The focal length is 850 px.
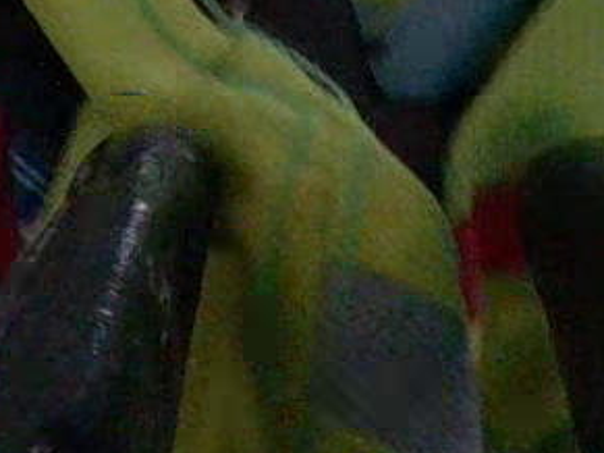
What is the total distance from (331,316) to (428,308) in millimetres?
10

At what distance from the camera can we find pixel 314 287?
0.302ft

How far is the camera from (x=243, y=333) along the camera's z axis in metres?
0.096

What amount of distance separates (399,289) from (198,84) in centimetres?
3.7

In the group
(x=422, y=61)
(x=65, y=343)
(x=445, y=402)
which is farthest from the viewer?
(x=422, y=61)

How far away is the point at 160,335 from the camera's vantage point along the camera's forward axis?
7.2cm

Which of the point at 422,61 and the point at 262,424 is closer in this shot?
the point at 262,424

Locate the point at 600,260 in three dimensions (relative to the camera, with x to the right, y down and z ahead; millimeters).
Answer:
(28, 3, 79)

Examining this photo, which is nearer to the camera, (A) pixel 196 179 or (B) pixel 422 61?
(A) pixel 196 179

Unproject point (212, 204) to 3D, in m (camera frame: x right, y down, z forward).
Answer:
(-0.010, -0.003, 0.095)

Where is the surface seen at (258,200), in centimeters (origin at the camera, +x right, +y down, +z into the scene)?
(-0.5, -0.3, 9.6)

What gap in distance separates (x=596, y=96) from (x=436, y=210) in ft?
0.083

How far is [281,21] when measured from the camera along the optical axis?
11.9cm

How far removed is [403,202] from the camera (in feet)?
0.309

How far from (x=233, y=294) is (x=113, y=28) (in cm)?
4.4

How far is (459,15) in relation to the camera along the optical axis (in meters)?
0.112

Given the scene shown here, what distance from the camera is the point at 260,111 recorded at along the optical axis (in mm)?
100

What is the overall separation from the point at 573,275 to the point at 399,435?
2.3 cm

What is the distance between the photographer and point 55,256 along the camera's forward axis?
0.234 ft

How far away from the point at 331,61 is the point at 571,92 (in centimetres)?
3.4

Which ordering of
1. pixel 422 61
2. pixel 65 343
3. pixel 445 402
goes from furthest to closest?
pixel 422 61
pixel 445 402
pixel 65 343

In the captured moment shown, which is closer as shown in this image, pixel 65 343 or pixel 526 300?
pixel 65 343

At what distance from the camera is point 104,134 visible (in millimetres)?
107
